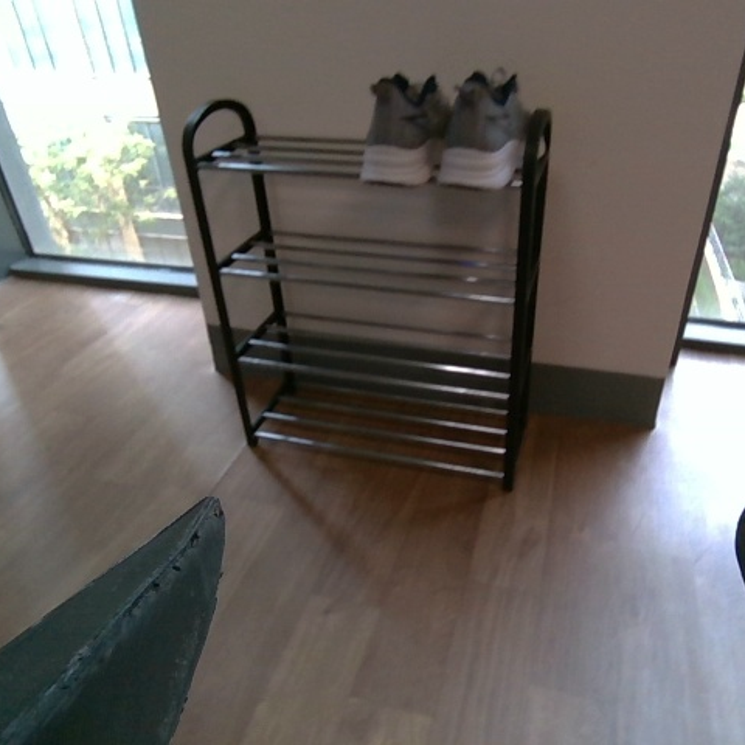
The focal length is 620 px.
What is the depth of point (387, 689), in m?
0.76
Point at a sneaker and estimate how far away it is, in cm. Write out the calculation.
Position in the image: (404, 143)
Endpoints: (400, 183), (412, 85)
Span in the image = sqrt((412 - 400)^2 + (183 - 85)^2) = 99 px
True span: about 12.5 cm
Distance = focal length * true span / span in the image = 620 * 12.5 / 99 = 78.3 cm
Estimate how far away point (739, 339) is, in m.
1.41
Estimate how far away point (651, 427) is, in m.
1.18
